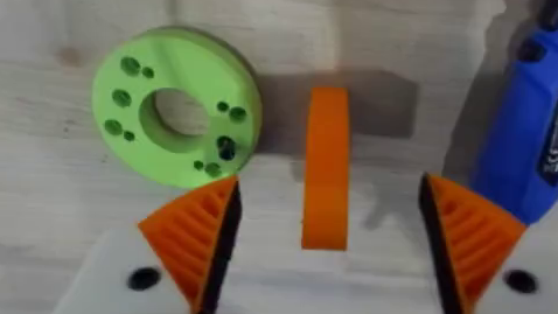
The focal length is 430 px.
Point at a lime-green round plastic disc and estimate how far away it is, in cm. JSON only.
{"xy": [173, 58], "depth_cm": 21.0}
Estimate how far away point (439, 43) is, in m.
0.222
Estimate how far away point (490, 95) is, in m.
0.236
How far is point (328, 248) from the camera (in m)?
0.179
